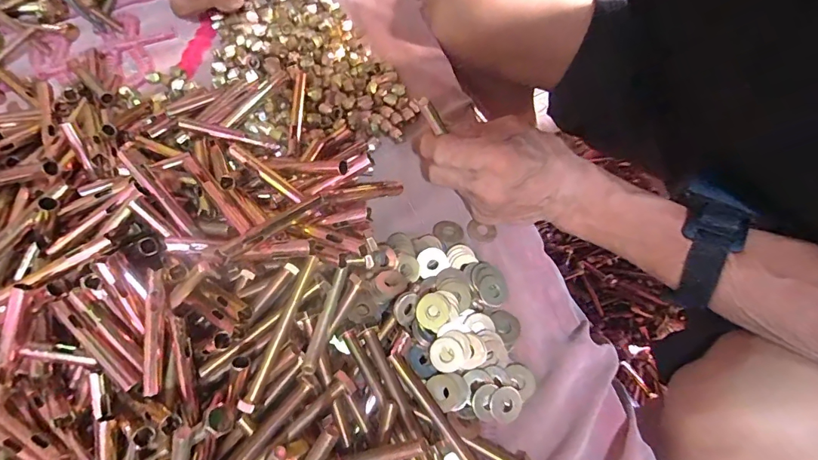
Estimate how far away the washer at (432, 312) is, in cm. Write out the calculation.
Opposite edges: (432, 292), (432, 331)
True size ≈ 3.0 cm
Size in pixels = 331 - 292 = 39 px
Focal length ≈ 440 px
Distance = focal length · true size / size in pixels = 440 · 3.0 / 39 = 33.8 cm
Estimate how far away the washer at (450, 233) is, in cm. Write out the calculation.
Opposite edges: (432, 233), (464, 233)
True size ≈ 2.7 cm
Size in pixels = 464 - 432 = 32 px
Distance = focal length · true size / size in pixels = 440 · 2.7 / 32 = 37.1 cm
